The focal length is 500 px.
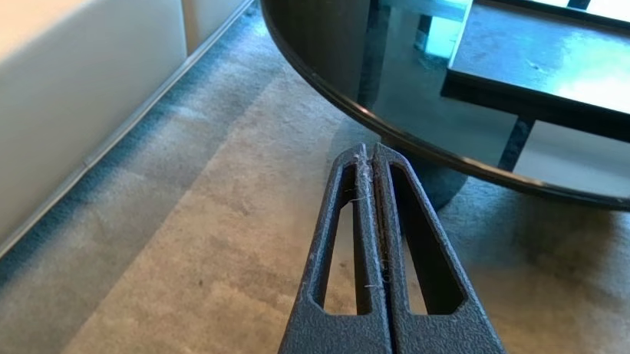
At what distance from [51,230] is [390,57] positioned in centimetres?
74.4

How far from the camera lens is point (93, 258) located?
944 millimetres

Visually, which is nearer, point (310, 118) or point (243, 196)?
point (243, 196)

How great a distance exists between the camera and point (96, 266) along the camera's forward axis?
93.3cm

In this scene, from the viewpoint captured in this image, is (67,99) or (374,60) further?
(67,99)

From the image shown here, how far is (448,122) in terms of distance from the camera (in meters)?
0.583

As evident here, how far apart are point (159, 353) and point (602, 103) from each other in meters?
0.747

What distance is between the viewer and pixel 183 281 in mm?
915

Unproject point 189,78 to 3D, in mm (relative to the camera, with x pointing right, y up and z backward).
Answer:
(-343, 266, -1378)

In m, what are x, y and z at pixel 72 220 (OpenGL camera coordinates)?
(-0.487, -0.088, -1.011)

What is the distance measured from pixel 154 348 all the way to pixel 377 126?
0.537 meters

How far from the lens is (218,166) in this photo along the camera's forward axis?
113.8 centimetres

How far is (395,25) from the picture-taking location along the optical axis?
2.404 feet

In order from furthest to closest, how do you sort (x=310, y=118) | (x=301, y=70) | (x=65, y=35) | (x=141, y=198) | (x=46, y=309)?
(x=310, y=118) > (x=141, y=198) > (x=46, y=309) > (x=65, y=35) > (x=301, y=70)

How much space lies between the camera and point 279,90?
52.92 inches

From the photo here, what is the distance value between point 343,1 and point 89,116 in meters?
0.485

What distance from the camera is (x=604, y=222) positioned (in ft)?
3.399

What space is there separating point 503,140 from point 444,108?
0.262 feet

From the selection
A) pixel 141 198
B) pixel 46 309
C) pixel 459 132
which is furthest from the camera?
pixel 141 198

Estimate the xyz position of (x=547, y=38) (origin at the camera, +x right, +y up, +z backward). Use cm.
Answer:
(33.2, 19.8, -71.2)

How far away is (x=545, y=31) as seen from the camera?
725 mm

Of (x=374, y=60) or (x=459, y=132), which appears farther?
(x=374, y=60)

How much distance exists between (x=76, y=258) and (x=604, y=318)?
3.215 ft
